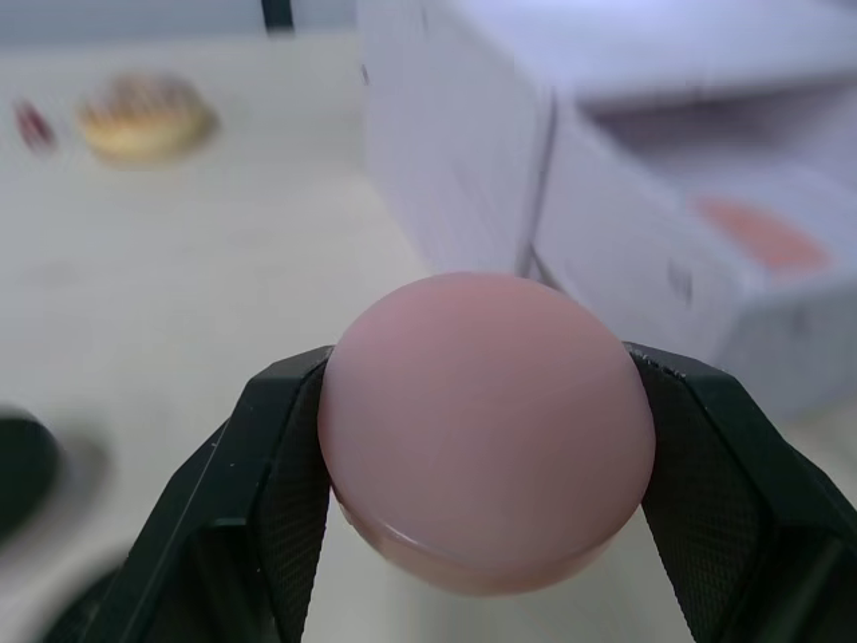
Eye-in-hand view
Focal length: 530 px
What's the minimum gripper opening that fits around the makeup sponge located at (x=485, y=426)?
5.3 centimetres, roughly.
